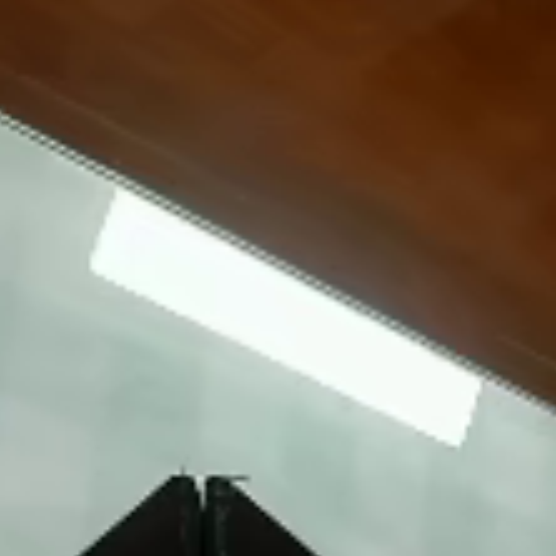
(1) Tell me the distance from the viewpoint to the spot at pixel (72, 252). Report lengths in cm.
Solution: 42.3 cm.
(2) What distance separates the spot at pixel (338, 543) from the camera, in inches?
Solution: 17.9 in.
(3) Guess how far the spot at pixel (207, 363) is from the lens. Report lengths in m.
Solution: 0.446 m.
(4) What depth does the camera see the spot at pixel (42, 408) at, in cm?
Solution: 39.3 cm.
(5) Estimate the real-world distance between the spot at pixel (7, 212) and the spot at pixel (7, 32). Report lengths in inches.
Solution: 2.9 in.
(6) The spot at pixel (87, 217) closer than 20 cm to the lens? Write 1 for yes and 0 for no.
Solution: 0
